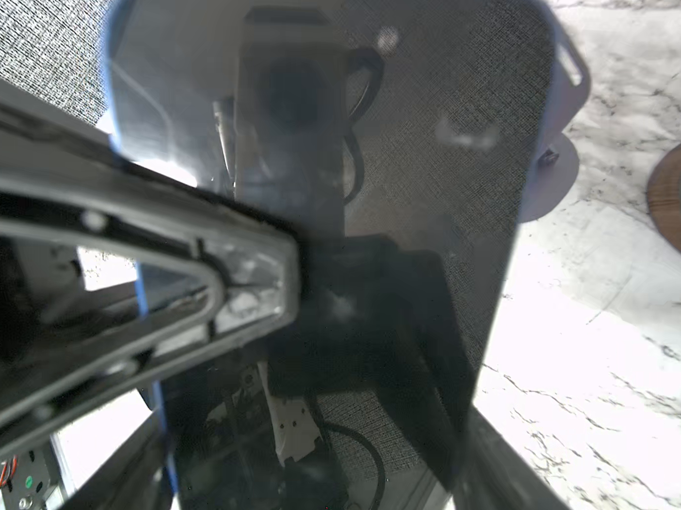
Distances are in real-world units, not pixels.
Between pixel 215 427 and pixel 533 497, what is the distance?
0.064 meters

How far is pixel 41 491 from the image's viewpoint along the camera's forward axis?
32.6cm

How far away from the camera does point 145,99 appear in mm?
46

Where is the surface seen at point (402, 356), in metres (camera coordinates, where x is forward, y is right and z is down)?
(0.072, 0.012, 0.020)

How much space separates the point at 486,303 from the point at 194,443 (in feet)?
0.228

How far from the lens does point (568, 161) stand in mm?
260

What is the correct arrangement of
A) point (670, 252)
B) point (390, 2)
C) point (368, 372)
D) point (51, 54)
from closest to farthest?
point (390, 2), point (368, 372), point (670, 252), point (51, 54)

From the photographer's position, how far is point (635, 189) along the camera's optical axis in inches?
9.65

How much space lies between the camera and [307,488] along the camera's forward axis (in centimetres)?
8.5

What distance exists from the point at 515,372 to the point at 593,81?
21.4 centimetres

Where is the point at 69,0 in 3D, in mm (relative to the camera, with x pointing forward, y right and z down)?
(415, -394, -346)

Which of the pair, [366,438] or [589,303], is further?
[589,303]

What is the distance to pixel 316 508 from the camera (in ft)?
0.288

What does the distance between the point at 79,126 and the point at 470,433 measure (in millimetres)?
105

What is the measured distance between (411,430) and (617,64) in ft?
1.042

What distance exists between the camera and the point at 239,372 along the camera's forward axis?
0.227 feet

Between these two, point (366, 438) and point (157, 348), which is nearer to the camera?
point (157, 348)

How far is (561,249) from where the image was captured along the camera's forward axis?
0.250 metres

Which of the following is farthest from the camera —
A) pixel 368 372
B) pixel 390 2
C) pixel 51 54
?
pixel 51 54

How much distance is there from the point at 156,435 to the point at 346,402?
0.046 m

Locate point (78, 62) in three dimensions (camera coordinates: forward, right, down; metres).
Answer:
(0.458, -0.413, -0.284)

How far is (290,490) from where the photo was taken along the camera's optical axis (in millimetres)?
85

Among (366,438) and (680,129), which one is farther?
(680,129)
